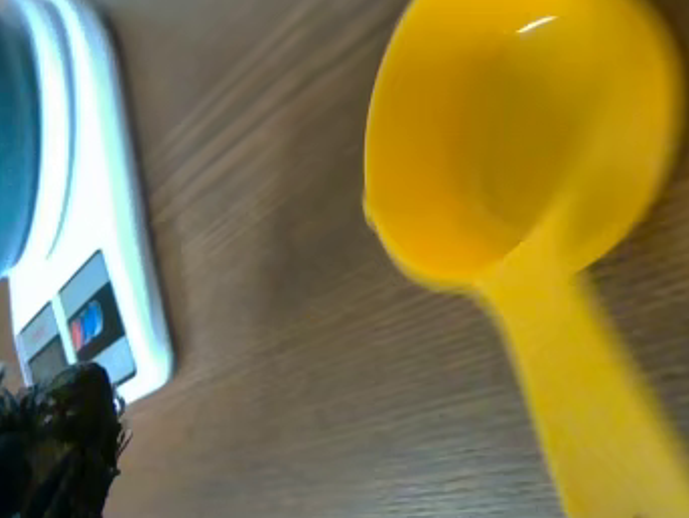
(1) How far left/right, up/down and in/out from the fingertips is the yellow scoop near (522, 148)? A rough figure will do. Tell me briefly.
Solution: 2 centimetres to the right, 1 centimetre up and 6 centimetres forward in the hand's frame.
